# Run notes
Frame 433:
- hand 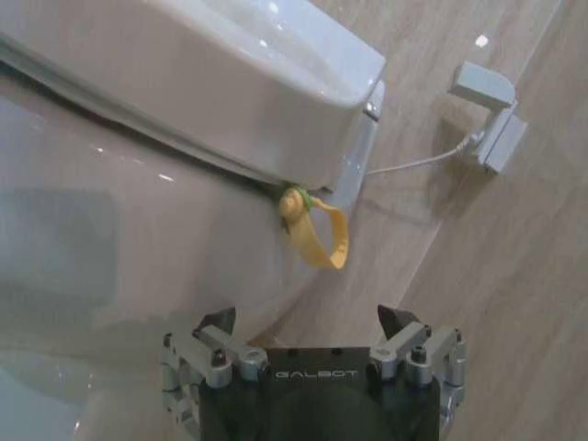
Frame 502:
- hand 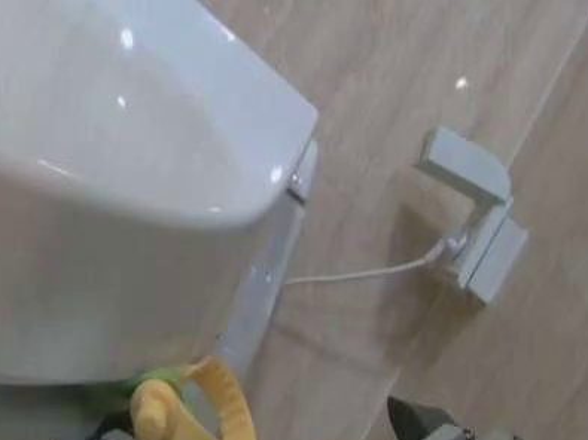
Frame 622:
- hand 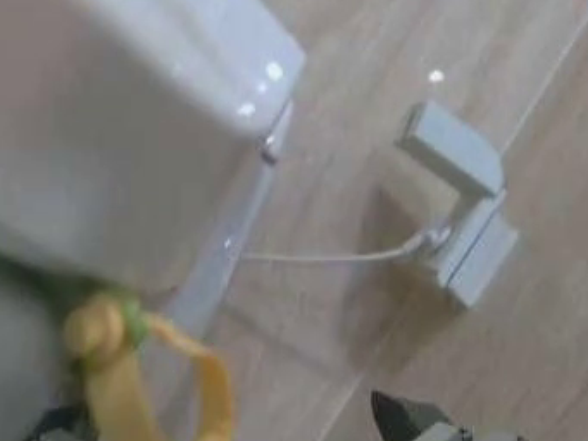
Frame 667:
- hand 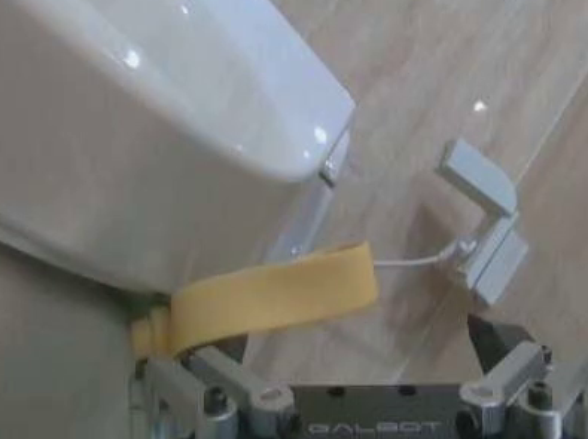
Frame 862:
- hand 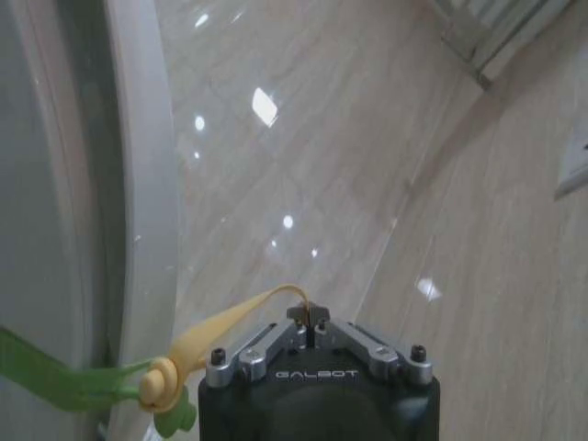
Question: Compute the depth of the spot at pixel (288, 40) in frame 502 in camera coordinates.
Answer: Approx. 0.766 m

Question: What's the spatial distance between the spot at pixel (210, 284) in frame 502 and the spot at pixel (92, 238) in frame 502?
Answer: Approx. 0.074 m

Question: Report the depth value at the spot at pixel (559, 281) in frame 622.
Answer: Approx. 0.596 m

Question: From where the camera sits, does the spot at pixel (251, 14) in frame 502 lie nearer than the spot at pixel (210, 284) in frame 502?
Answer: No

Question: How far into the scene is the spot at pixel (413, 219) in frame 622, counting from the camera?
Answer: Approx. 0.819 m

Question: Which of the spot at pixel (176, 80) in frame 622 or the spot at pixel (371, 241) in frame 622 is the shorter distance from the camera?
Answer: The spot at pixel (176, 80) in frame 622

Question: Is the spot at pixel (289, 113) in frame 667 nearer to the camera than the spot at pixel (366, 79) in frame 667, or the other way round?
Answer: The spot at pixel (289, 113) in frame 667

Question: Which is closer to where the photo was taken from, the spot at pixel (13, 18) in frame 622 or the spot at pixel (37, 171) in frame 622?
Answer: The spot at pixel (13, 18) in frame 622

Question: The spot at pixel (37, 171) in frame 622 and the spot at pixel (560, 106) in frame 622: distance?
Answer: Approx. 0.784 m

